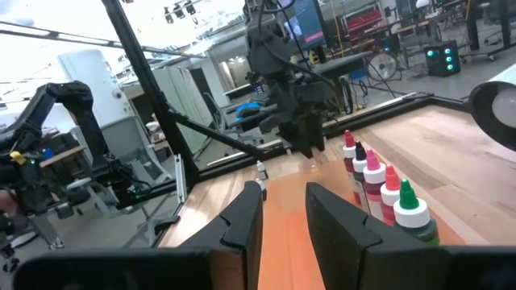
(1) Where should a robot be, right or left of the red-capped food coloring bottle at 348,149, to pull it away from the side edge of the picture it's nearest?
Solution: Left.
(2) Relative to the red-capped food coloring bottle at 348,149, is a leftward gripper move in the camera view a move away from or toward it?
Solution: Away from.
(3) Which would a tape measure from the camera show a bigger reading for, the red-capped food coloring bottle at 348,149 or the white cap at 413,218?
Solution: The red-capped food coloring bottle.
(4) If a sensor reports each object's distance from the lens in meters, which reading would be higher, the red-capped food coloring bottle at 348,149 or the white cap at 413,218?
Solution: The red-capped food coloring bottle.
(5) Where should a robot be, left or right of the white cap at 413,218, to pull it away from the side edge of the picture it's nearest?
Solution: Left.
